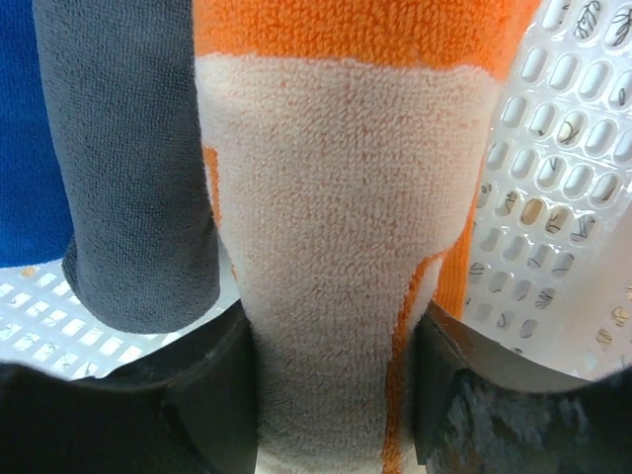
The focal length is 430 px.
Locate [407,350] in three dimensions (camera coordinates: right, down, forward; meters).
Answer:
(0.022, 0.027, 0.099)

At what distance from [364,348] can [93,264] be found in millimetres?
115

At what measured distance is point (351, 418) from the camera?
0.104 m

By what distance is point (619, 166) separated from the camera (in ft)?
0.458

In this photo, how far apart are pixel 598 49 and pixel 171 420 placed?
157 mm

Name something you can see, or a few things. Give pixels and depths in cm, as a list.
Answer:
- orange-bordered towel (341, 188): 8.1 cm
- white basket (608, 149): 13.9 cm
- dark grey roll (130, 158): 14.1 cm

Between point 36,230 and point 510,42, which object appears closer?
point 510,42

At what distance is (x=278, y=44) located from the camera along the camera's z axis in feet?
0.239

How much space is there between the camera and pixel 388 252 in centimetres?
8.7

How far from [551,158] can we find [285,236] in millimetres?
112

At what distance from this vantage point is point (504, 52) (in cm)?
7.8

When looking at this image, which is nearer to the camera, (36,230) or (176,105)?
(176,105)

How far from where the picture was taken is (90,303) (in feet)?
0.575

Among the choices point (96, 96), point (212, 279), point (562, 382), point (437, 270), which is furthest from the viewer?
point (212, 279)

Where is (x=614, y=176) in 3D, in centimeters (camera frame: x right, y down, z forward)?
(10.3, -2.1, 14.1)

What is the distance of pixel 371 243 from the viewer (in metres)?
0.086

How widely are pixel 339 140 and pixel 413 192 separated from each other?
1.8cm

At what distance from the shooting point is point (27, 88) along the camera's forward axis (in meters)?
0.162
